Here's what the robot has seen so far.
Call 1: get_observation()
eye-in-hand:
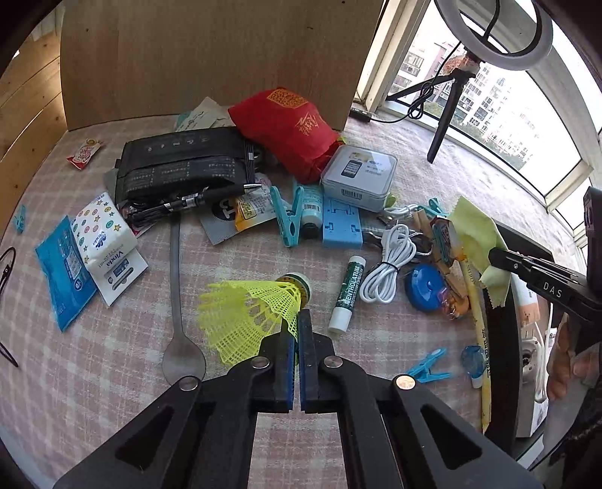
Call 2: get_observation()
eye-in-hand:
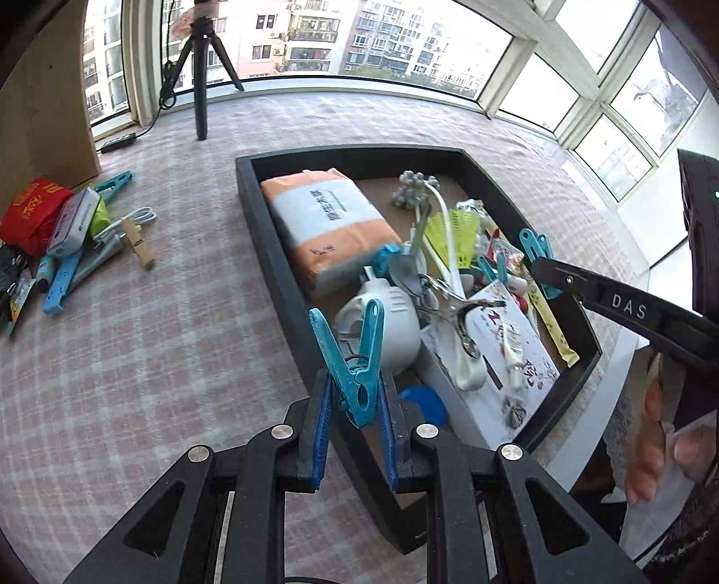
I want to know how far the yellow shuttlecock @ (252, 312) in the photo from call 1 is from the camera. 131 mm
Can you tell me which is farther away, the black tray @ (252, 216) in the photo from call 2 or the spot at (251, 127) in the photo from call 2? the spot at (251, 127) in the photo from call 2
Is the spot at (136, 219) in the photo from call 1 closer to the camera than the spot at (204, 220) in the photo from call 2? yes
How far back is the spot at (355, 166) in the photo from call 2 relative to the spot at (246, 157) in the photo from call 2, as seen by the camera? 68 mm
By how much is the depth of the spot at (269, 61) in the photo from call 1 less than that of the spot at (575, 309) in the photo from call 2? 40 mm
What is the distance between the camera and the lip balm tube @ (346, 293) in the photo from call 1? 184 mm
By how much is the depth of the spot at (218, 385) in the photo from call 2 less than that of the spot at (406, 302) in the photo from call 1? 31 mm
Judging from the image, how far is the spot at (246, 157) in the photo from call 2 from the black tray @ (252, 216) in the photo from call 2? 75 mm
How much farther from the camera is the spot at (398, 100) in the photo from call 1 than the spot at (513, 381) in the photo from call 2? 194 mm
